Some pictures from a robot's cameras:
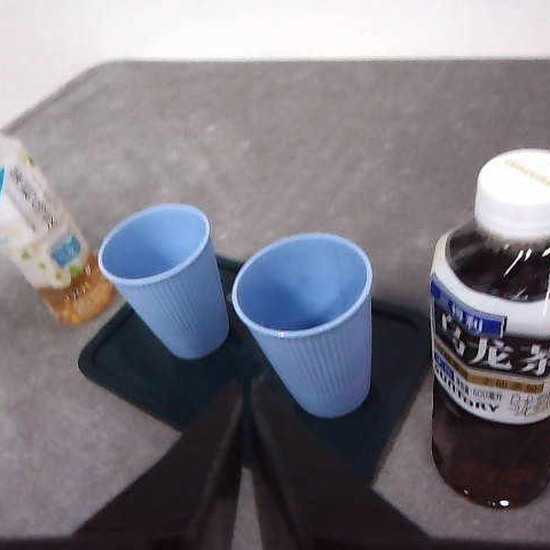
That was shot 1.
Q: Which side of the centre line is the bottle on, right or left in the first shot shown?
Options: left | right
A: right
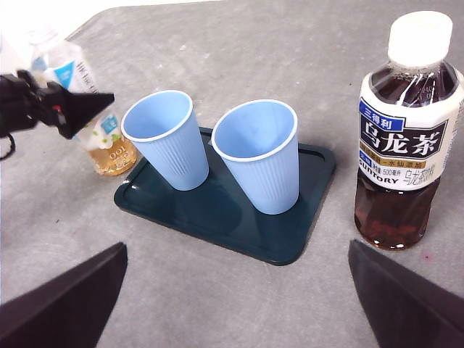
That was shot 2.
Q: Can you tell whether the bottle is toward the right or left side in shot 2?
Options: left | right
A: left
